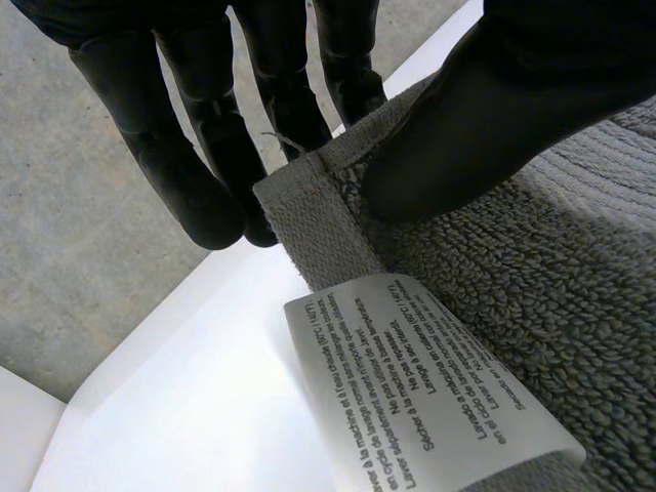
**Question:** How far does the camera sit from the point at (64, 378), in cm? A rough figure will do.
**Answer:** 51 cm

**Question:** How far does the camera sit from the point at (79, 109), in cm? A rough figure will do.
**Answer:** 46 cm

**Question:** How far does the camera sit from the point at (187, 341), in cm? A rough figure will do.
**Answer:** 34 cm

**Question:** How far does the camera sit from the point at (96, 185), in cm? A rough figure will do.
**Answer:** 48 cm

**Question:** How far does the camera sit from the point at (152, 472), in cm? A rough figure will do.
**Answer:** 23 cm

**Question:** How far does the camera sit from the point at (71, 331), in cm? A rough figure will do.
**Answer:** 50 cm

